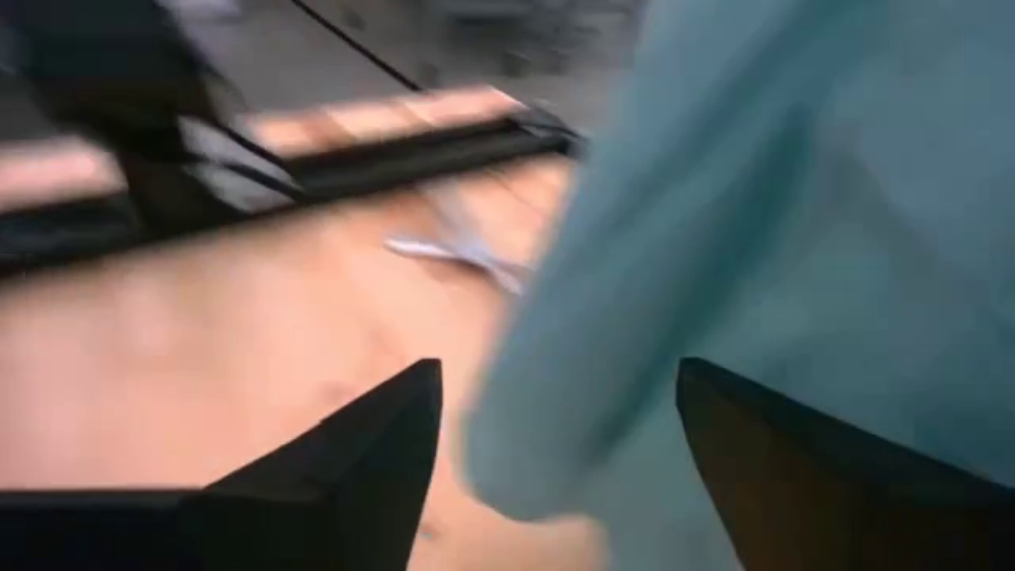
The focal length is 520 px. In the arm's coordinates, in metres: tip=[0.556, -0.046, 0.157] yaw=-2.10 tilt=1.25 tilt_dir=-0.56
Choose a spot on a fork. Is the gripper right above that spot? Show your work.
Fork: at (460, 252)
Spot straight below the gripper: below the image
Gap right in the image: about -0.037 m
Gap up in the image: about 0.250 m
Image right, in the arm's axes = (cos(yaw), sin(yaw)) = (cos(-2.10), sin(-2.10)) = (-0.505, -0.863)
Image up, in the arm's axes = (-sin(yaw), cos(yaw)) = (0.863, -0.505)
Move = gap right * image right + gap up * image up = -0.037 * (-0.505, -0.863) + 0.250 * (0.863, -0.505) = (0.234, -0.094) m
Target = tip + move = (0.556, -0.046) + (0.234, -0.094) = (0.790, -0.140) m
Distance to move = sqrt(0.234^2 + (-0.094)^2) = 0.252 m
Lined up (within 0.02 m)? 0.252 >= 0.02, so no
